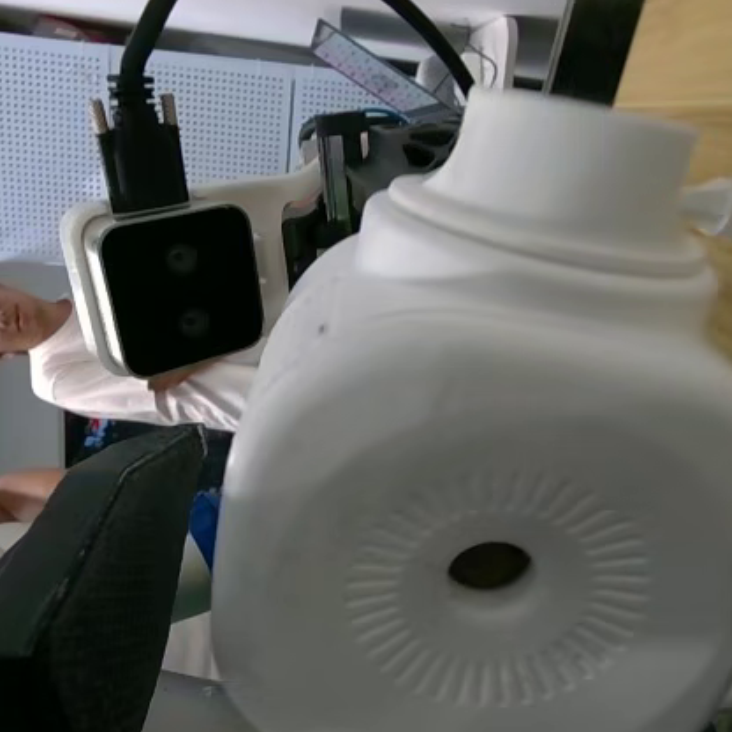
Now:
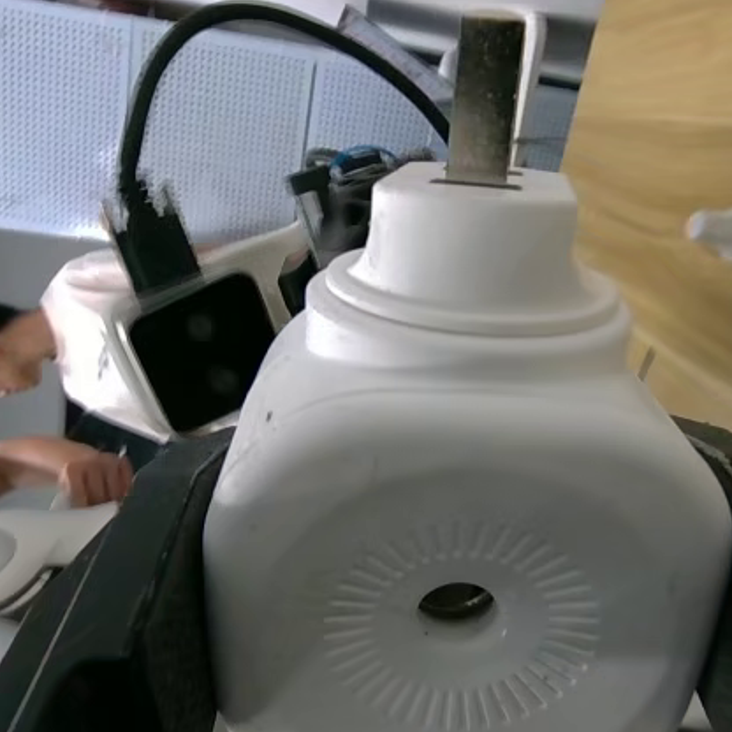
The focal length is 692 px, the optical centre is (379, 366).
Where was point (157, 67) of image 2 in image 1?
moved
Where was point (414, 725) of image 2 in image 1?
moved
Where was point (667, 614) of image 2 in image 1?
moved
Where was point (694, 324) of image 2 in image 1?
hidden
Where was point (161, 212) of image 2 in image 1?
moved
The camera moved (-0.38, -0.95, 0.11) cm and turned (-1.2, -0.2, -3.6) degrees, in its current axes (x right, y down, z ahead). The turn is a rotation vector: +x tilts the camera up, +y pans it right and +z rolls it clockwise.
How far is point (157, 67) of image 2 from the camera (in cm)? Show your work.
Same point in image 1: it moved, so can't triangulate
Depth by eye ≈ 20.7 cm
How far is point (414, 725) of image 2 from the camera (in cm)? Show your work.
Same point in image 1: it moved, so can't triangulate
Depth by eye ≈ 8.0 cm
